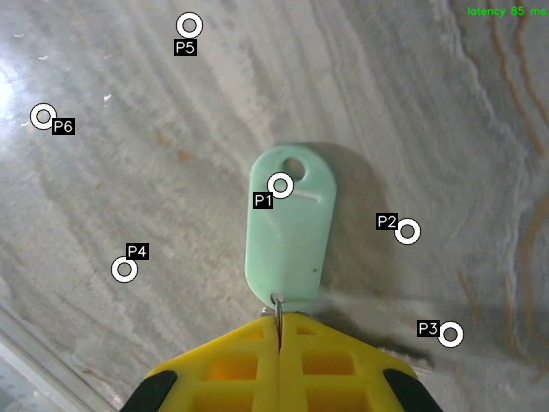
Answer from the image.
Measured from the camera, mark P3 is 91 millimeters away.
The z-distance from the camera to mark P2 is 81 millimeters.
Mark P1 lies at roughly 83 millimeters from the camera.
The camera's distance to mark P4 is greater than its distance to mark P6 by 26 millimeters.
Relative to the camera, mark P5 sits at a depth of 74 millimeters.
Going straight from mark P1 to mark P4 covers 80 millimeters.
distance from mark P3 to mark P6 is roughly 136 millimeters
